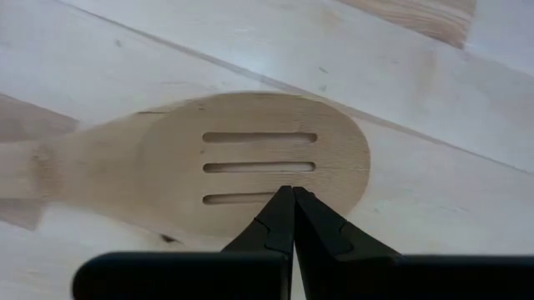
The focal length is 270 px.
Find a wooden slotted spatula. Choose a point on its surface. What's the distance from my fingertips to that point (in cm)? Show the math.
Where the fingertips would meet: at (293, 197), depth: about 10.9 cm
Wooden slotted spatula: at (178, 169), depth: about 10.7 cm
Forward = object depth - fingertip depth = 10.7 - 10.9 = -0.2 cm
Right of the fingertips: about -4.5 cm
Down from the fingertips: about -1.1 cm
Total distance = sqrt(forward^2 + right^2 + down^2) = sqrt((-0.2)^2 + (-4.5)^2 + (-1.1)^2) = 4.6 cm
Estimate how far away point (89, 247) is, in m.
0.102
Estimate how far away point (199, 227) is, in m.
0.108
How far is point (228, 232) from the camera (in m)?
0.109
